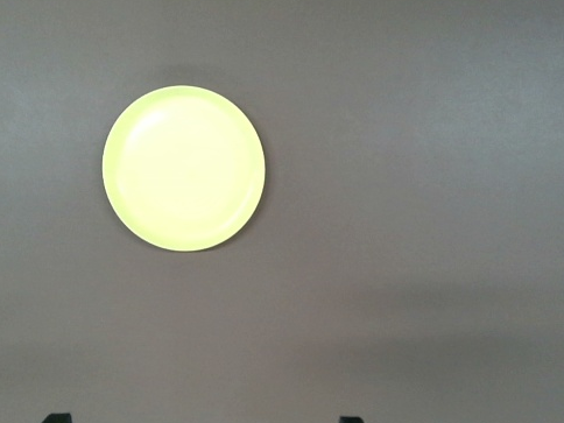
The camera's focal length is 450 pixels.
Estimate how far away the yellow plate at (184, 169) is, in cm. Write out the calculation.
True size ≈ 18.3 cm
Edge pixels: (183, 86), (183, 249)
Size in the image = 249 - 86 = 163 px
Depth = focal length * true size / size in the image = 450 * 18.3 / 163 = 50.5 cm
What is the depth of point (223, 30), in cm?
50.3
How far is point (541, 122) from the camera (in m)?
0.515
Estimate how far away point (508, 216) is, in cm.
53.4
